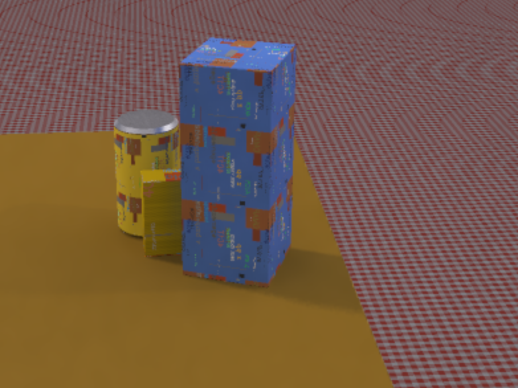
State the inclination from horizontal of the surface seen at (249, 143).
90°
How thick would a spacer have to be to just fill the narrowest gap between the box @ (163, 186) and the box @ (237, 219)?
5 mm
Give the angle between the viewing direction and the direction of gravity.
66°
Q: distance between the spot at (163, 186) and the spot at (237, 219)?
92 mm
